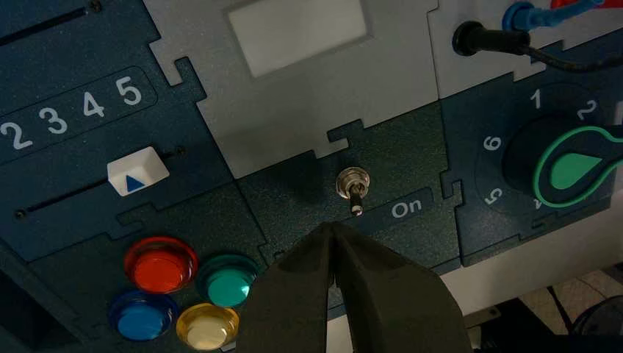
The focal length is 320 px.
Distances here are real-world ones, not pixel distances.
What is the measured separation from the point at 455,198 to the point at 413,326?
0.12 m

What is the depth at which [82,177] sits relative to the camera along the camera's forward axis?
0.13 m

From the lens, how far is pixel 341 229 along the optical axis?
5.02 inches

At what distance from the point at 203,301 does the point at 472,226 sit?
153 millimetres

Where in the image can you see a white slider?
[137, 171]

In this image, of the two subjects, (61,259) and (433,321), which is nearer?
(433,321)

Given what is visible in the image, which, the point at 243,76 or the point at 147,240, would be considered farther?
the point at 147,240

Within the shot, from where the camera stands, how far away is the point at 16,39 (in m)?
0.11

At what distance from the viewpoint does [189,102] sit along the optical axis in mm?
125

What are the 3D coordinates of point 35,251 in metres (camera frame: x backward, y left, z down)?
(-0.138, 0.120, 0.032)

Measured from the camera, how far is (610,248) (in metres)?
0.35

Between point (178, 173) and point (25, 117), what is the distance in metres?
0.06

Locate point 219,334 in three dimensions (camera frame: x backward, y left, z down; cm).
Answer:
(-17.0, 4.9, 8.4)

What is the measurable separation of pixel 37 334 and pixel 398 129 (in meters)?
0.21

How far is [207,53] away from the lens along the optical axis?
0.12 m

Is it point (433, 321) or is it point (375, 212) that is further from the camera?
point (375, 212)

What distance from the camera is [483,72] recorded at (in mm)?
143

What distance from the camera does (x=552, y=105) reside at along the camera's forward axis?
6.15 inches
